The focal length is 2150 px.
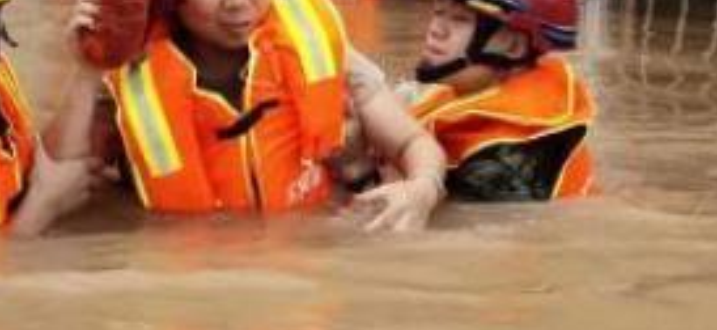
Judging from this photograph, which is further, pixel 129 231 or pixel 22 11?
pixel 22 11

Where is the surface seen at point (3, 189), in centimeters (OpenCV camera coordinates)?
(-81, 6, 490)

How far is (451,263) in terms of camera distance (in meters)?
4.82

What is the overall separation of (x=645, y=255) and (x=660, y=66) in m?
3.96

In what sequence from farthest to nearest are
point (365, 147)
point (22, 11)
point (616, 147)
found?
point (22, 11) > point (616, 147) > point (365, 147)

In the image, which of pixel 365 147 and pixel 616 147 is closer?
pixel 365 147

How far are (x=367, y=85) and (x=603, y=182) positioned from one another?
98 cm

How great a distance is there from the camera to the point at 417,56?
28.9 feet

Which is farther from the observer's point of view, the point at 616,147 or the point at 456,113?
the point at 616,147

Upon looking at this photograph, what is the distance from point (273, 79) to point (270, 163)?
0.21 metres

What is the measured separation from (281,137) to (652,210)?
1.05m

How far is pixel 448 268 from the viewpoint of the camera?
4.77m

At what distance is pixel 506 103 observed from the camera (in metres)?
5.44

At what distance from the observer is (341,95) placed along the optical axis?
17.0ft

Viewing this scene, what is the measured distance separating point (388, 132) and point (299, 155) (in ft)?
0.76

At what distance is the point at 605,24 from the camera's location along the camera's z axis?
1027cm

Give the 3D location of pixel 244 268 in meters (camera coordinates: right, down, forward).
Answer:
(-0.25, 0.23, 4.70)

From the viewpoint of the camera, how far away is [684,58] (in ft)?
30.1

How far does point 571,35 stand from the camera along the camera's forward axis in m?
5.49

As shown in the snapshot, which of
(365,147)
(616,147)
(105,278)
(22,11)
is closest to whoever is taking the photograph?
(105,278)

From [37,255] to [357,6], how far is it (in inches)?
219

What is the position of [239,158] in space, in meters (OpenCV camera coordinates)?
(-0.29, -0.02, 5.20)

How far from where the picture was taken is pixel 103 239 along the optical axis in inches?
195
